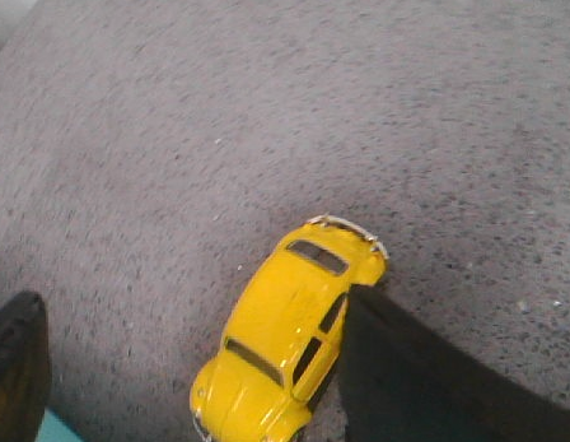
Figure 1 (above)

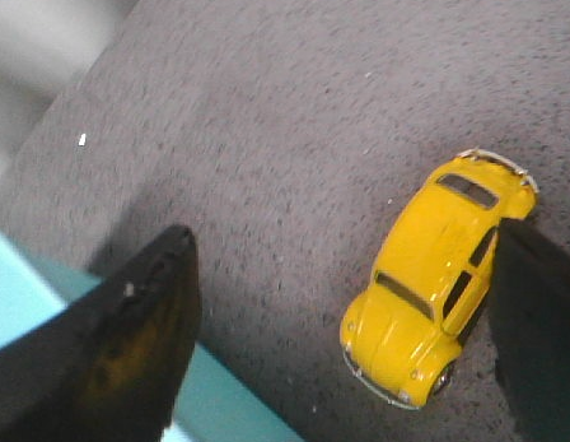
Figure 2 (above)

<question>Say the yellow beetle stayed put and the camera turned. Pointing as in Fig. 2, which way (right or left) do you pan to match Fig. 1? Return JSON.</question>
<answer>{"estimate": "right"}</answer>
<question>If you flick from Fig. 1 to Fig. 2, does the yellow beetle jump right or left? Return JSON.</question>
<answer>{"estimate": "right"}</answer>
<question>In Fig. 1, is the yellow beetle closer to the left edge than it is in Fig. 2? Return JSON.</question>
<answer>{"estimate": "yes"}</answer>
